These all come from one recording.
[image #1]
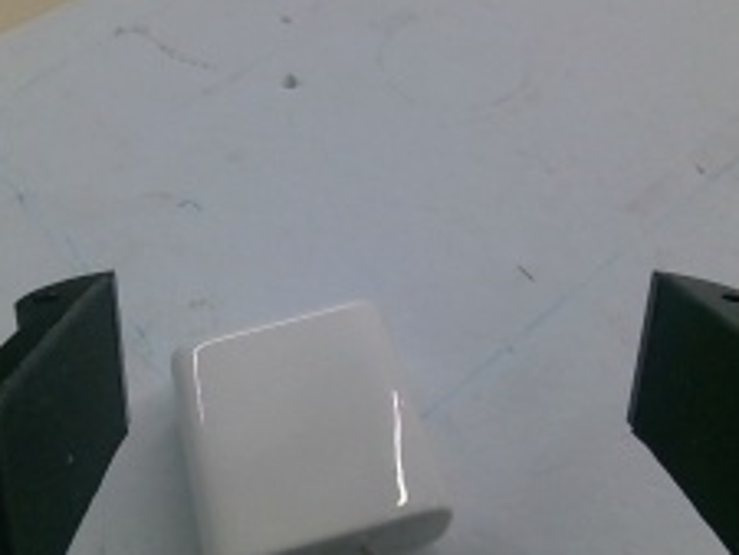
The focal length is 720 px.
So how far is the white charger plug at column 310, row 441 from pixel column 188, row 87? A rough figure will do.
15 centimeters
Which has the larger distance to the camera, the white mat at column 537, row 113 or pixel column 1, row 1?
pixel column 1, row 1
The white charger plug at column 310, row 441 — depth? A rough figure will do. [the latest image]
14 centimeters
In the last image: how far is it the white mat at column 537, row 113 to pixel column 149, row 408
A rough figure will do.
15 centimeters
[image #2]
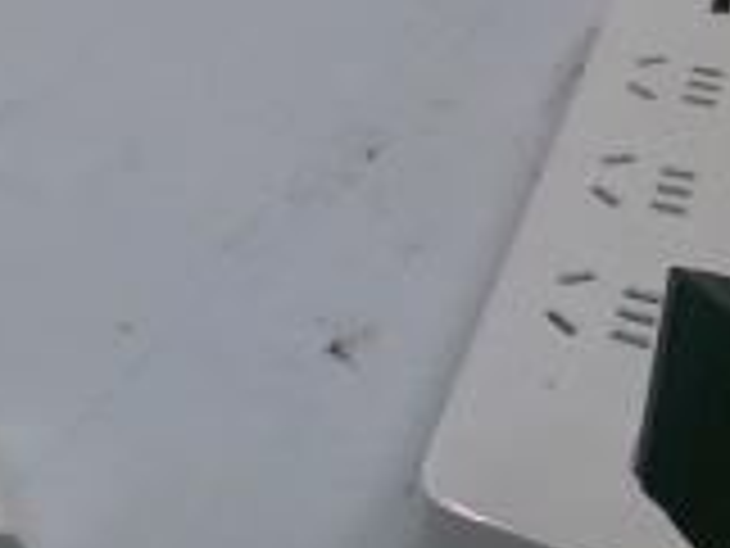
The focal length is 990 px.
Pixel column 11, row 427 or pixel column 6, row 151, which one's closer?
pixel column 11, row 427
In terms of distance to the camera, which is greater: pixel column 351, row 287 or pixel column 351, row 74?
pixel column 351, row 74
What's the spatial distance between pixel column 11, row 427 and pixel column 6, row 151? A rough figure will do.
11 centimeters
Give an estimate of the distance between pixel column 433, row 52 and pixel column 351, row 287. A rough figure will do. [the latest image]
11 centimeters
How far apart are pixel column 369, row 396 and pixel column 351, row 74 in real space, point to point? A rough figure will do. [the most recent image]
13 centimeters
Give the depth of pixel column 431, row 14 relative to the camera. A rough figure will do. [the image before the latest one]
26 centimeters
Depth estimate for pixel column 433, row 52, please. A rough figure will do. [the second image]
34 centimeters
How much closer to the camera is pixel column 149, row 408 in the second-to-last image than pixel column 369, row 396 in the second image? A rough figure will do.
8 centimeters
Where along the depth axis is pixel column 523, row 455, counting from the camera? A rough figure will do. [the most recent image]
20 centimeters
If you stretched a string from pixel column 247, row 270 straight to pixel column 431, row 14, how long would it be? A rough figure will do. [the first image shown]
12 centimeters
